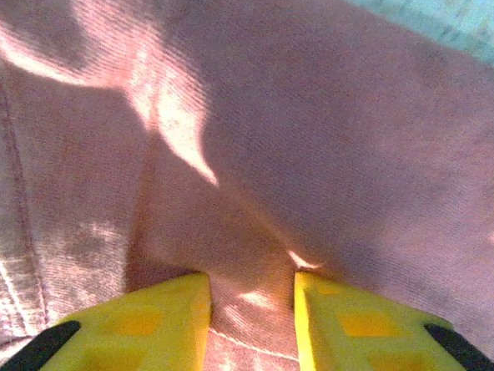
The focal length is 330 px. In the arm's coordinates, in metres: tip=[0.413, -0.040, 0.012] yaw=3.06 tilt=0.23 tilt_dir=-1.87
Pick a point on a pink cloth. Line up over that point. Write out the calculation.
Pink cloth: at (250, 305)
Spot straight below the gripper: (250, 289)
Gap right in the picture ≈ 0.000 m
Gap up in the picture ≈ -0.004 m
Picture right, in the arm's axes = (cos(yaw), sin(yaw)) = (cos(3.06), sin(3.06)) = (-0.997, 0.082)
Picture up, in the arm's axes = (-sin(yaw), cos(yaw)) = (-0.082, -0.997)
Move = gap right · picture right + gap up · picture up = 0.000 · (-0.997, 0.082) + (-0.004) · (-0.082, -0.997) = (0.000, 0.004) m
Goal = tip + move = (0.413, -0.040) + (0.000, 0.004) = (0.413, -0.036) m
Distance to move = √(0.000² + 0.004²) = 0.004 m
Lined up already (within 0.02 m)? 0.004 < 0.02, so yes
